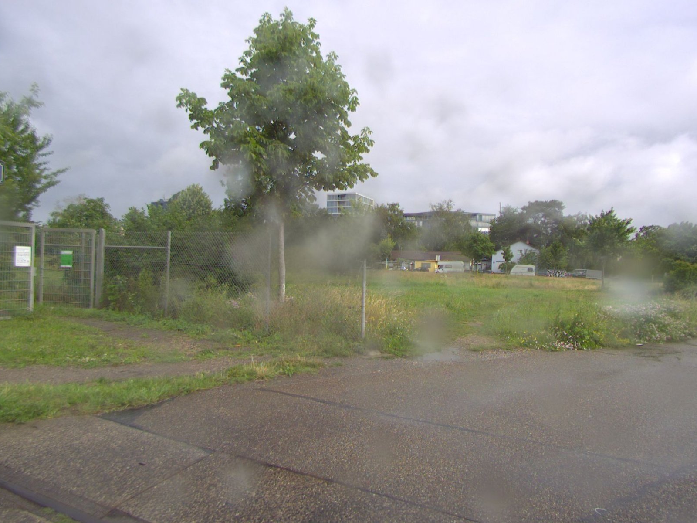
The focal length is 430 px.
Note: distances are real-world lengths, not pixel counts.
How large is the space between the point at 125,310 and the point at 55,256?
5.18 metres

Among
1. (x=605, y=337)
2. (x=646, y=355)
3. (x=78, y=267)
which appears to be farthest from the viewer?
(x=78, y=267)

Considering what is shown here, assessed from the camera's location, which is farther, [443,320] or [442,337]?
[443,320]

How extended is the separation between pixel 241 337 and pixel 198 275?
369 centimetres

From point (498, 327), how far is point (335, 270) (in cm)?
440

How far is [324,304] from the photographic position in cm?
914

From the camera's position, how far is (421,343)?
7986mm

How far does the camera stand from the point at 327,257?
7.57 metres

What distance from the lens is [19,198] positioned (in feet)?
46.9

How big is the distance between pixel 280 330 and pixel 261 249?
1553 millimetres

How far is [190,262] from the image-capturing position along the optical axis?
11.1m

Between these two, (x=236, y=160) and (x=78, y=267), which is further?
(x=78, y=267)

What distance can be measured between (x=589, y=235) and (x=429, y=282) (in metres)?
12.5

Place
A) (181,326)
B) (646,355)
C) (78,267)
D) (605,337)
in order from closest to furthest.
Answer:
(181,326) < (605,337) < (646,355) < (78,267)

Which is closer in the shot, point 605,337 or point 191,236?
point 605,337

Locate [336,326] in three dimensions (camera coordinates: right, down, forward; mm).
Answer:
(-222, 1101, 7617)

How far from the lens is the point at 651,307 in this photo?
11131mm

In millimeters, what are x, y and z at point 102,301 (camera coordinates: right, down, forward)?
(-6242, 975, 10576)

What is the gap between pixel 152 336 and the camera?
8015 millimetres

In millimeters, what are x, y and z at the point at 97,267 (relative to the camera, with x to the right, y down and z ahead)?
(-6406, 144, 10626)

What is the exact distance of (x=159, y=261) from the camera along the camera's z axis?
428 inches

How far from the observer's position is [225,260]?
436 inches

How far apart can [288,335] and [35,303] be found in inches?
316
